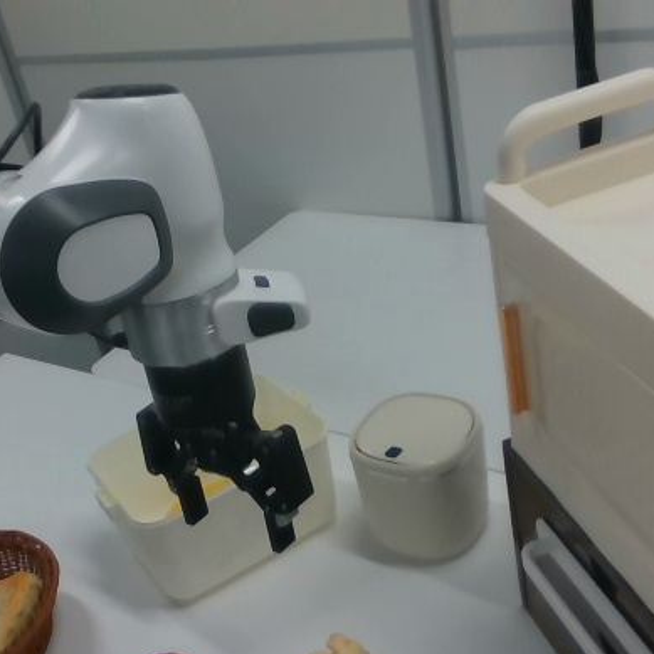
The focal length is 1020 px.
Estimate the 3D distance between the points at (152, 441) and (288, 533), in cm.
13.1
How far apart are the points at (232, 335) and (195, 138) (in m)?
0.131
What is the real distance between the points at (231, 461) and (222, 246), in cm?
15.9
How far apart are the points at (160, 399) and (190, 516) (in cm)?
13.8
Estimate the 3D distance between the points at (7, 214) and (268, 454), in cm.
24.6
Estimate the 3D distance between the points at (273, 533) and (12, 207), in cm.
31.1
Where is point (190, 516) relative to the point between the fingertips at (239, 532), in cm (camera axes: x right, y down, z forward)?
-4.0, -1.0, 1.8
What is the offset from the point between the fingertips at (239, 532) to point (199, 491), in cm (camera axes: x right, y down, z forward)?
-3.3, -3.0, 2.1
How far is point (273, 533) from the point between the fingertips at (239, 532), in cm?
5.3
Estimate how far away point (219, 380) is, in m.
0.707
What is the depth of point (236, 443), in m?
0.735
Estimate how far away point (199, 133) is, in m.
0.651
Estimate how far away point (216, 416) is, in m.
0.717
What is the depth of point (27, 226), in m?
0.581
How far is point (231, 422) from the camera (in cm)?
72.4
